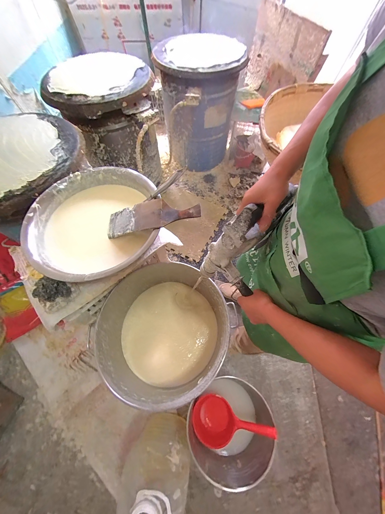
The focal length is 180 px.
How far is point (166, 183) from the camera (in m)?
0.63
